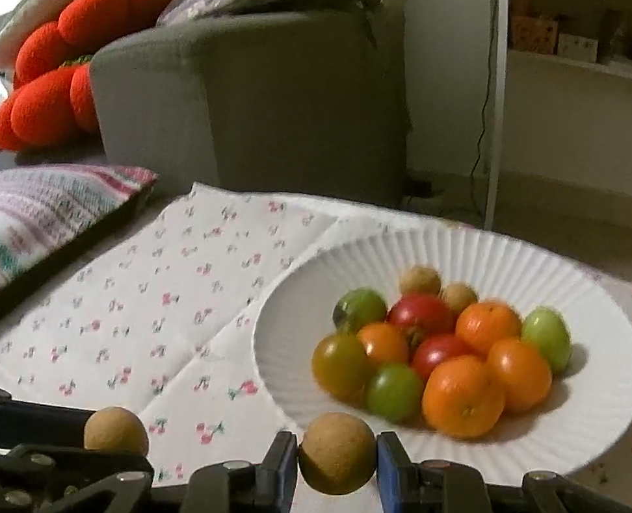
Prompt: Find the depth of the point at [417, 114].
[A] 1216 mm
[B] 618 mm
Response: A

Prompt: For my depth test, please say which of the point at [47, 493] and the point at [432, 40] is the farther object.
[A] the point at [47, 493]
[B] the point at [432, 40]
Response: B

Prompt: How far is it from the point at [567, 510] over to the point at [417, 114]?
[A] 10437 mm
[B] 1240 mm
[C] 2523 mm
[D] 5131 mm
Response: B

Prompt: Looking at this photo, what's the depth of the point at [342, 445]?
[A] 202 mm
[B] 127 mm
[C] 80 mm
Response: B

